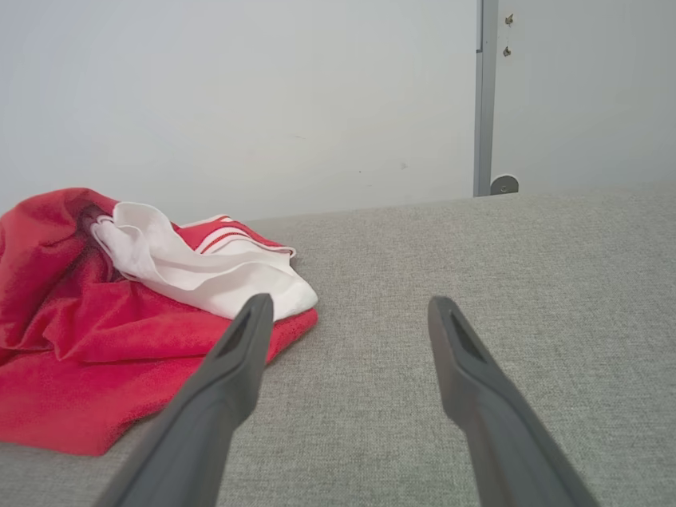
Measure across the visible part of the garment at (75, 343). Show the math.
True size ~ 14.1 cm
Edges: (60, 451), (98, 193)
Apparent size = sqrt((98 - 60)**2 + (451 - 193)**2) = 261 px
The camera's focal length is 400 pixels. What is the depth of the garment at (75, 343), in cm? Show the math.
Distance from the camera = focal length * true size / apparent size = 400 * 14.1 / 261 = 21.6 cm
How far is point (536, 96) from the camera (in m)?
0.59
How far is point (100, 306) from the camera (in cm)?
22.6
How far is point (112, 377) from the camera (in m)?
0.22
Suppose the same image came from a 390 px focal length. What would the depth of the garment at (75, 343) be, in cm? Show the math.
Distance from the camera = focal length * true size / apparent size = 390 * 14.1 / 261 = 21.1 cm
